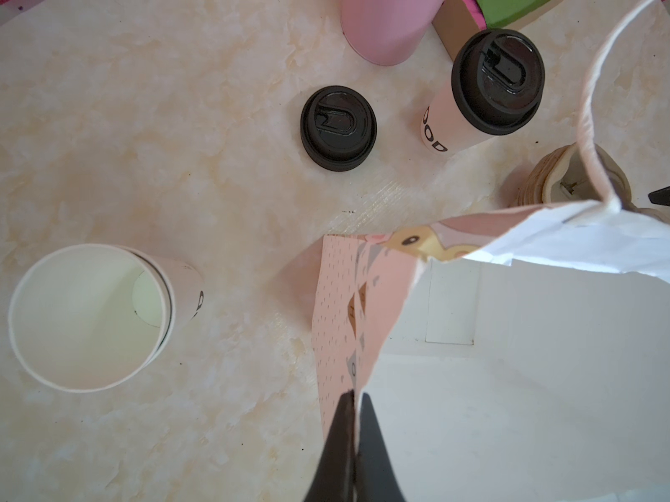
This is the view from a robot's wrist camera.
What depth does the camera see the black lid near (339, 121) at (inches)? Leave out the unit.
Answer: 12.4
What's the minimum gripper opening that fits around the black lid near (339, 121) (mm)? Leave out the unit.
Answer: 85
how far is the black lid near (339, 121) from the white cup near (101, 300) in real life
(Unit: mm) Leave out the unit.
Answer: 274
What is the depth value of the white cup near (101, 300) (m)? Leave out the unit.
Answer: 0.239
